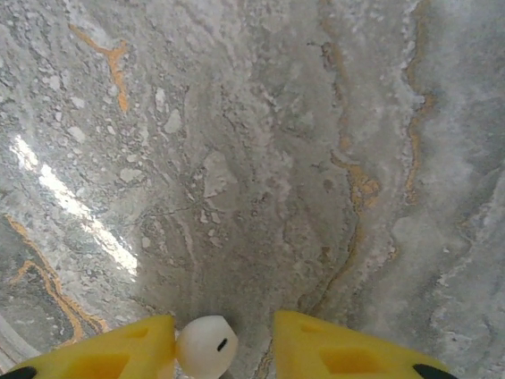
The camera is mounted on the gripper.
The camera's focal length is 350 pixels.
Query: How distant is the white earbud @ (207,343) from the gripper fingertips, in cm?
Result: about 0.7 cm
